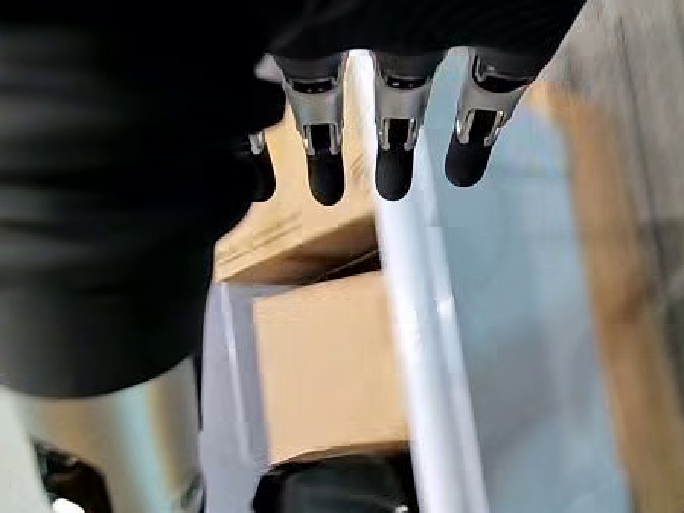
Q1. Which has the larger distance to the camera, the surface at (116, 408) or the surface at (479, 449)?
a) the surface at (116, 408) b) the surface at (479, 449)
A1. b) the surface at (479, 449)

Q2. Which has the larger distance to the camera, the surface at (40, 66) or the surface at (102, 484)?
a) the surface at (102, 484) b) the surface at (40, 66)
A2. a) the surface at (102, 484)

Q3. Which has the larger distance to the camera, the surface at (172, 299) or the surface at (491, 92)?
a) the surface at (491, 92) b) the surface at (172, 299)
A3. a) the surface at (491, 92)

